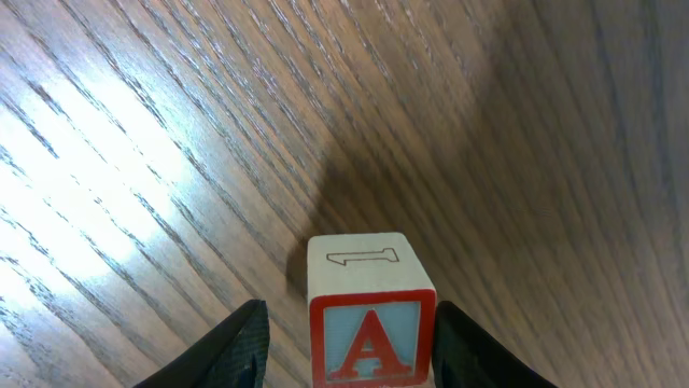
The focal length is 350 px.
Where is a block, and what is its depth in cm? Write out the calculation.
Location: (371, 291)
Opposite edges: (309, 311), (434, 308)
Apparent size = √((434 - 309)² + (311 - 308)²) = 125 px
True size ≈ 2.9 cm
Distance = focal length × true size / apparent size = 350 × 2.9 / 125 = 8.1 cm
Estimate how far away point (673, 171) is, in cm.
11.6
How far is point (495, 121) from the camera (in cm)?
10.3
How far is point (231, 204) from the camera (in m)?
0.101
